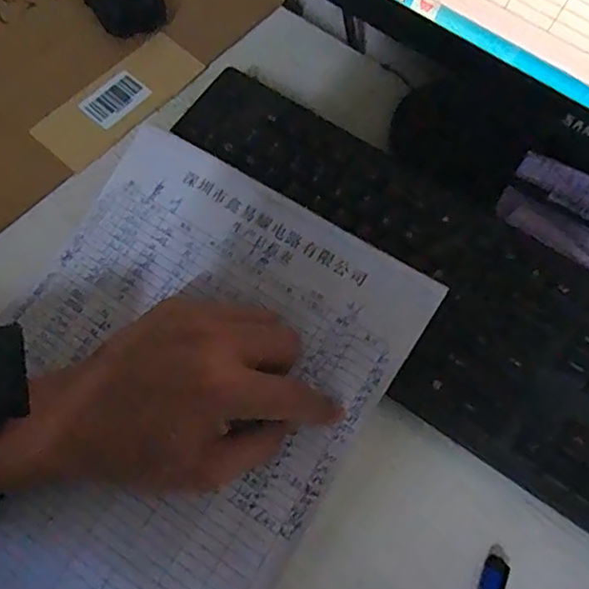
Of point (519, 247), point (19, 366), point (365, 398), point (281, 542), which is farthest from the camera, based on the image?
point (519, 247)

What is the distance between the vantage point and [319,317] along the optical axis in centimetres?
35.3

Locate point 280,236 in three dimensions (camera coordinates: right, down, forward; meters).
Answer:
(-0.009, -0.036, 0.360)

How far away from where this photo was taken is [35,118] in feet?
1.343

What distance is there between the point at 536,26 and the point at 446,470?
0.253 meters

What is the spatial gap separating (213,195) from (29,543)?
0.719ft

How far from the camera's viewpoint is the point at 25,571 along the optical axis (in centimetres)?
30.2

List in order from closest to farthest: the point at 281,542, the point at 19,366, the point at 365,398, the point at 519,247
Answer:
the point at 19,366 → the point at 281,542 → the point at 365,398 → the point at 519,247

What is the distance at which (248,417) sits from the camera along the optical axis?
0.966ft

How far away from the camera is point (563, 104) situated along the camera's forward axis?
1.365 feet

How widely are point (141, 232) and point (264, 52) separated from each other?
0.203 m

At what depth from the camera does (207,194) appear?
36.6 cm

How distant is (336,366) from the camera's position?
352mm

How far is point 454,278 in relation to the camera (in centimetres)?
37.2

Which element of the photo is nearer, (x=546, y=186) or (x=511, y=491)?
(x=511, y=491)

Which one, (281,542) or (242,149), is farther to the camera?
(242,149)

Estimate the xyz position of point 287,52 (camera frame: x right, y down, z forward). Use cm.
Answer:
(-0.5, -19.9, 47.3)

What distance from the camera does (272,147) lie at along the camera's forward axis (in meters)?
0.395

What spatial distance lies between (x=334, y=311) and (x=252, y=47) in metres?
0.252

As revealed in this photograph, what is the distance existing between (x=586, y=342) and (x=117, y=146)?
1.074 feet

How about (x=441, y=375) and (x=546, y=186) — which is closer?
(x=441, y=375)

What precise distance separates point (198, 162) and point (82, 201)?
0.086m

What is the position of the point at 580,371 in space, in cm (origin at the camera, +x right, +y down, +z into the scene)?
(16.4, 4.4, 35.9)
